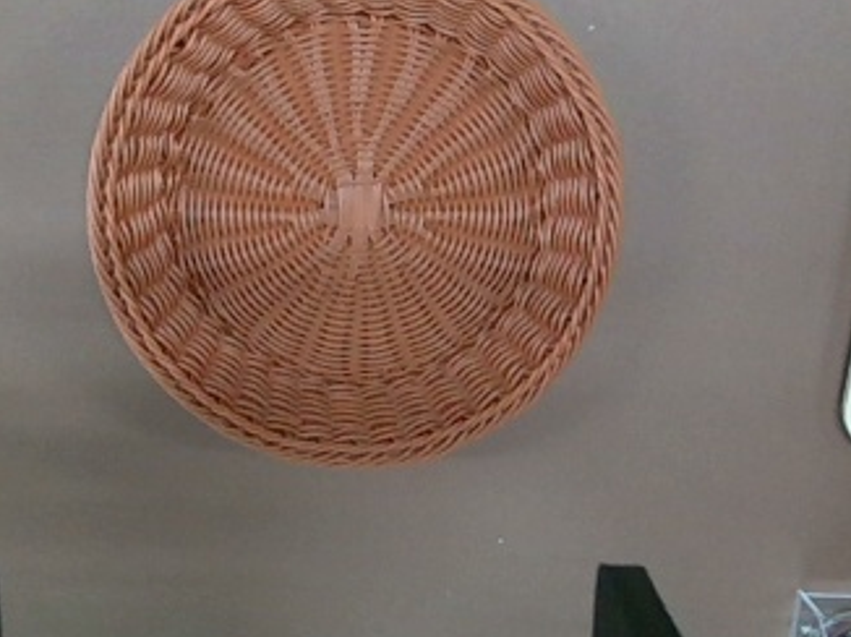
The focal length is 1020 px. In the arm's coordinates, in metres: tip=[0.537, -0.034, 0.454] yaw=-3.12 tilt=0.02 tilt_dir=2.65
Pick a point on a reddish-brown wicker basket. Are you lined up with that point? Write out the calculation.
Reddish-brown wicker basket: pixel (353, 197)
Where the gripper would land: (340, 213)
Offset right in the picture ≈ 0.008 m
Offset up in the picture ≈ 0.009 m
Picture right, in the arm's axes = (cos(yaw), sin(yaw)) = (cos(-3.12), sin(-3.12)) = (-1.000, -0.022)
Picture up, in the arm's axes = (-sin(yaw), cos(yaw)) = (0.022, -1.000)
Move = offset right × picture right + offset up × picture up = 0.008 × (-1.000, -0.022) + 0.009 × (0.022, -1.000) = (-0.008, -0.009) m
New position = tip + move = (0.537, -0.034) + (-0.008, -0.009) = (0.529, -0.043) m
Length of the move = √((-0.008)² + (-0.009)²) = 0.012 m
Lined up (within 0.02 m)? 0.012 < 0.02, so yes
